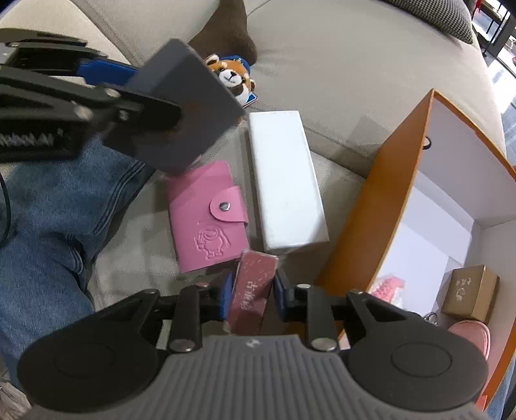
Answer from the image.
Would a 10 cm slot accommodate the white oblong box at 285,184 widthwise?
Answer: Yes
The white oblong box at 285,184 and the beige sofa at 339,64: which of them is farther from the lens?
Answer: The beige sofa
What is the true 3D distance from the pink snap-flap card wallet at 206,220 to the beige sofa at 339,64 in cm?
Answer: 29.6 cm
